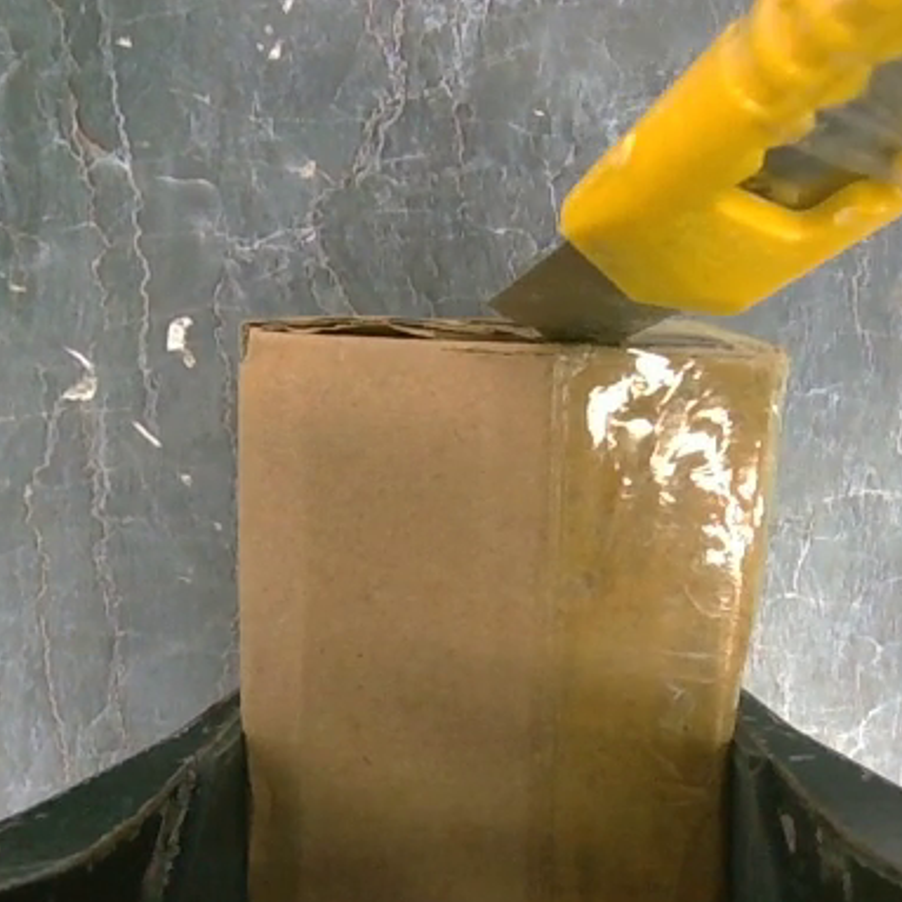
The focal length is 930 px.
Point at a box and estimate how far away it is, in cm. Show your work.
Position in the image: (502, 526)
Opposite edges: (246, 721), (731, 721)
Apparent span = 731 - 246 = 485 px
Actual span ~ 5.7 cm
Depth = focal length * actual span / apparent span = 930 * 5.7 / 485 = 10.9 cm
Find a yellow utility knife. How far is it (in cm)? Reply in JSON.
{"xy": [832, 111], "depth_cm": 6.0}
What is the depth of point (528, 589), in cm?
10.5
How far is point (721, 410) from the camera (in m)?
0.10
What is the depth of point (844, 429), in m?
0.20
